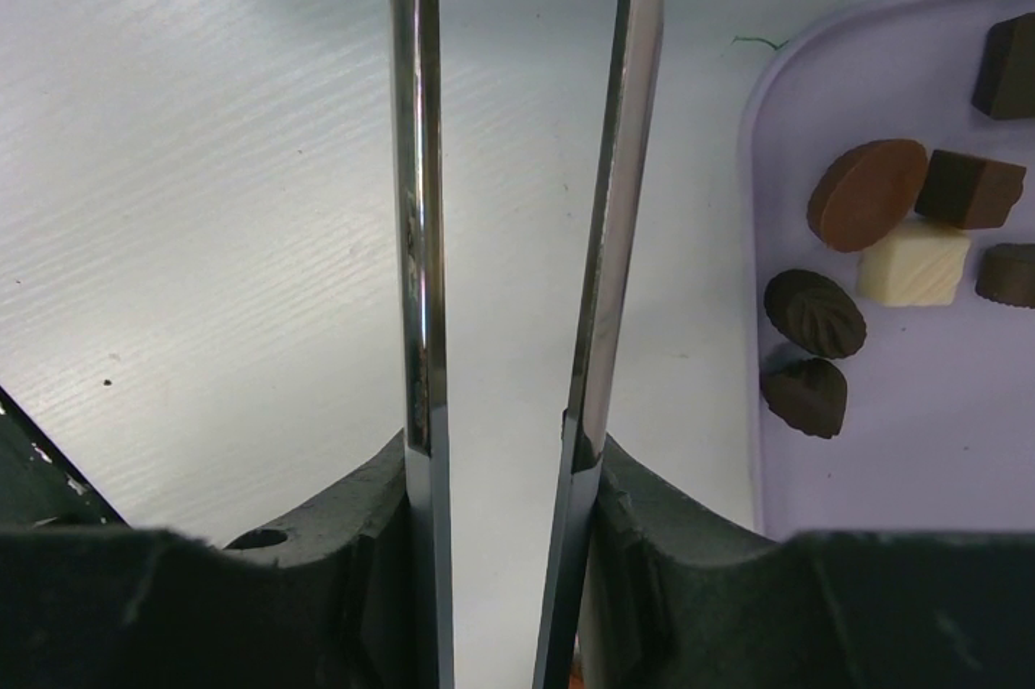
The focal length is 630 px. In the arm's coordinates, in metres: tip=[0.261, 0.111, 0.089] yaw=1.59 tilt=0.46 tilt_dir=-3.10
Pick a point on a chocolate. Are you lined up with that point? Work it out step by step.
Chocolate: pixel (862, 198)
Where the gripper would land: (507, 300)
Gap right in the image ≈ 0.107 m
Gap up in the image ≈ 0.041 m
Image right, in the arm's axes = (cos(yaw), sin(yaw)) = (cos(1.59), sin(1.59)) = (-0.019, 1.000)
Image up, in the arm's axes = (-sin(yaw), cos(yaw)) = (-1.000, -0.019)
Move = gap right × image right + gap up × image up = 0.107 × (-0.019, 1.000) + 0.041 × (-1.000, -0.019) = (-0.043, 0.106) m
Goal = tip + move = (0.261, 0.111) + (-0.043, 0.106) = (0.218, 0.217) m
Length of the move = √((-0.043)² + 0.106²) = 0.114 m
Lined up (within 0.02 m)? 0.114 ≥ 0.02, so no
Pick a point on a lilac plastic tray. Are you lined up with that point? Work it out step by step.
Lilac plastic tray: pixel (977, 447)
Where the gripper would land: (507, 300)
Gap right in the image ≈ 0.184 m
Gap up in the image ≈ -0.059 m
Image right, in the arm's axes = (cos(yaw), sin(yaw)) = (cos(1.59), sin(1.59)) = (-0.019, 1.000)
Image up, in the arm's axes = (-sin(yaw), cos(yaw)) = (-1.000, -0.019)
Move = gap right × image right + gap up × image up = 0.184 × (-0.019, 1.000) + (-0.059) × (-1.000, -0.019) = (0.056, 0.185) m
Goal = tip + move = (0.261, 0.111) + (0.056, 0.185) = (0.317, 0.296) m
Length of the move = √(0.056² + 0.185²) = 0.193 m
Lined up (within 0.02 m)? 0.193 ≥ 0.02, so no
